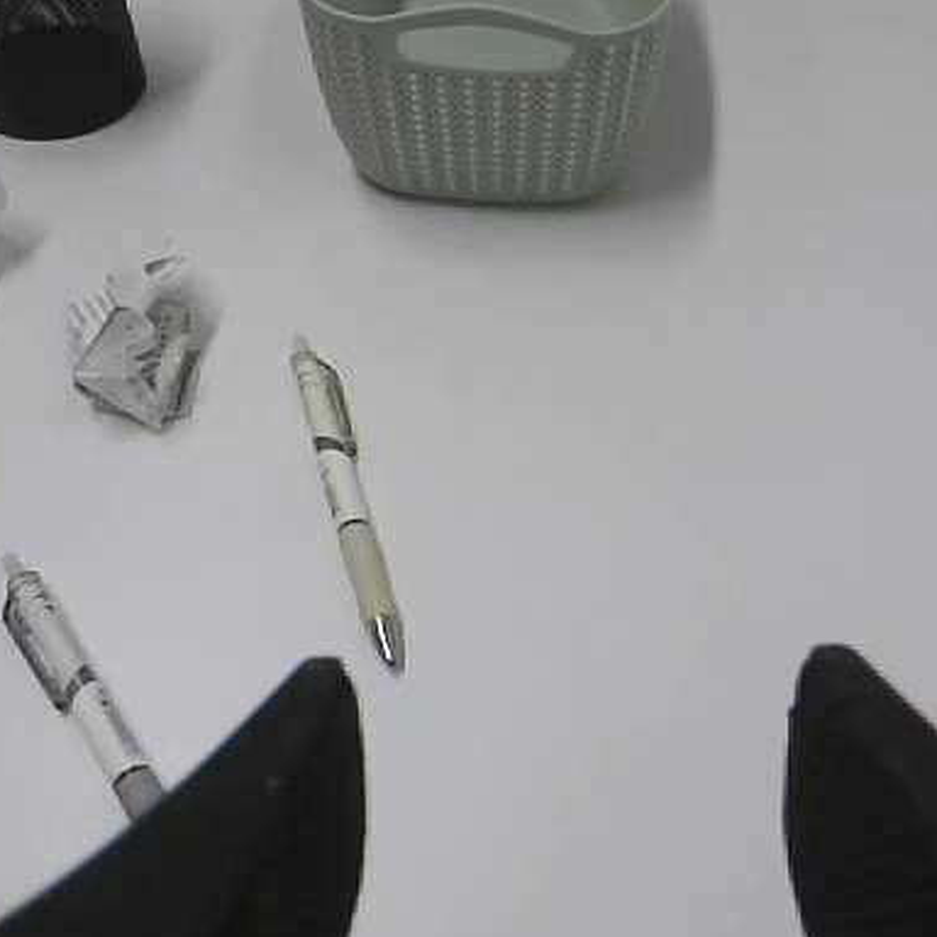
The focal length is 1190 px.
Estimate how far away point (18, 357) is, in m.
0.45
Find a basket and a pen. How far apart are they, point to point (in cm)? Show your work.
Basket: pixel (496, 79), depth ≈ 44.8 cm
Pen: pixel (328, 413), depth ≈ 42.9 cm
Difference across the image ≈ 13.9 cm
Depth difference = 44.8 − 42.9 = 1.9 cm
Total distance = √(difference across the image² + depth difference²) = √(13.9² + 1.9²) = 14.0 cm
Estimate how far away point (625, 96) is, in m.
0.47
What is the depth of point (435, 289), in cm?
48.3
